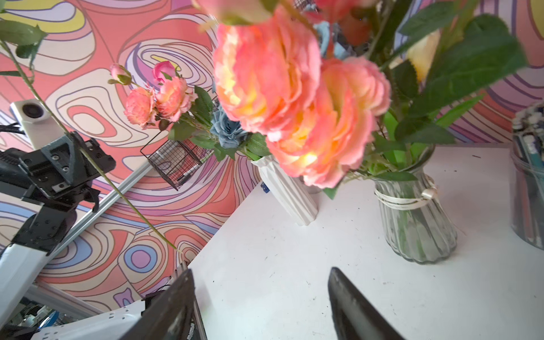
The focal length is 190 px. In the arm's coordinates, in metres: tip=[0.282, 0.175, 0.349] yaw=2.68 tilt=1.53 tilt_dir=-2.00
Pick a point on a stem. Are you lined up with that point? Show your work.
Stem: pixel (89, 158)
Spot straight below the gripper: below the picture
Gap right in the picture ~ -0.259 m
Gap up in the picture ~ 0.208 m
Picture right, in the arm's axes = (cos(yaw), sin(yaw)) = (cos(2.68), sin(2.68)) = (-0.895, 0.445)
Picture up, in the arm's axes = (-sin(yaw), cos(yaw)) = (-0.445, -0.895)
Move = gap right * picture right + gap up * picture up = -0.259 * (-0.895, 0.445) + 0.208 * (-0.445, -0.895) = (0.139, -0.301) m
Target = tip + move = (0.282, 0.175) + (0.139, -0.301) = (0.421, -0.126) m
Length of the move = sqrt(0.139**2 + (-0.301)**2) = 0.332 m
Lined up (within 0.02 m)? 0.332 >= 0.02, so no
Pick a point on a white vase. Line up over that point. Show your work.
White vase: pixel (288, 190)
Spot straight below the gripper: below the picture
Gap right in the picture ~ -0.052 m
Gap up in the picture ~ 0.355 m
Picture right, in the arm's axes = (cos(yaw), sin(yaw)) = (cos(2.68), sin(2.68)) = (-0.895, 0.445)
Picture up, in the arm's axes = (-sin(yaw), cos(yaw)) = (-0.445, -0.895)
Move = gap right * picture right + gap up * picture up = -0.052 * (-0.895, 0.445) + 0.355 * (-0.445, -0.895) = (-0.111, -0.341) m
Target = tip + move = (0.282, 0.175) + (-0.111, -0.341) = (0.171, -0.166) m
Length of the move = sqrt((-0.111)**2 + (-0.341)**2) = 0.359 m
Lined up already (within 0.02 m)? 0.359 >= 0.02, so no
